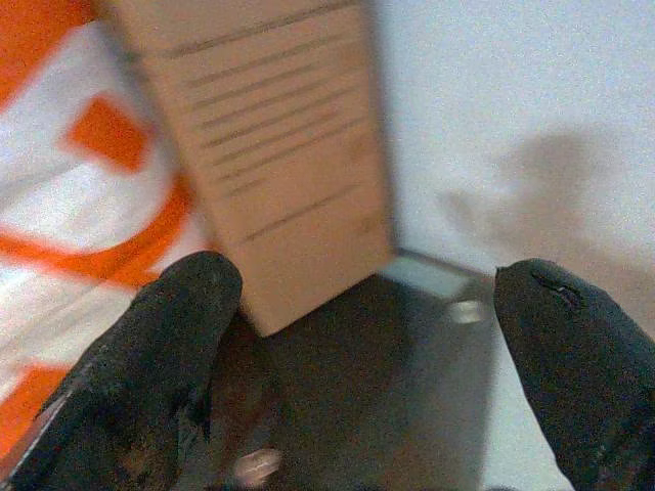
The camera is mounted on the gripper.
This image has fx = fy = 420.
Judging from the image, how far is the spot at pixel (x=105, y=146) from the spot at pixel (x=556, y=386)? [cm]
32.3
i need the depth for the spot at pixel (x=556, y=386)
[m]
0.076
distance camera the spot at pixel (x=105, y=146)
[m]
0.304
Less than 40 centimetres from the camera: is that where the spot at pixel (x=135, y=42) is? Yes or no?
Yes
